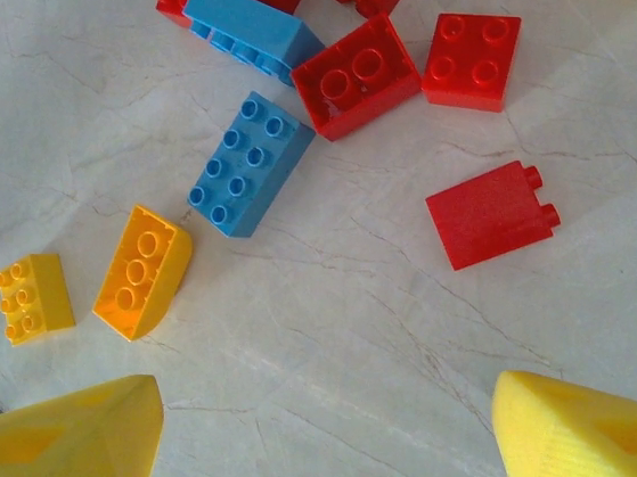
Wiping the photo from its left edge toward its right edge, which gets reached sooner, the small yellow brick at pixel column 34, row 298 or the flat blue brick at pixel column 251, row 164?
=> The small yellow brick.
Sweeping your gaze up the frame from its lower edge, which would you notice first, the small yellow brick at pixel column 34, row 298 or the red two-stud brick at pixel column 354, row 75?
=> The small yellow brick.
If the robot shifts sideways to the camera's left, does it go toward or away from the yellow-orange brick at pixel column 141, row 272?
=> Toward.
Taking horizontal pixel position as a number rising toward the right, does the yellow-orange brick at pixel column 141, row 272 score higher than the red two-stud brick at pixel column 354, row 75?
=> No.
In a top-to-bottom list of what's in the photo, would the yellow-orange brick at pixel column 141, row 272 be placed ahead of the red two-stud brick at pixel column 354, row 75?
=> No.
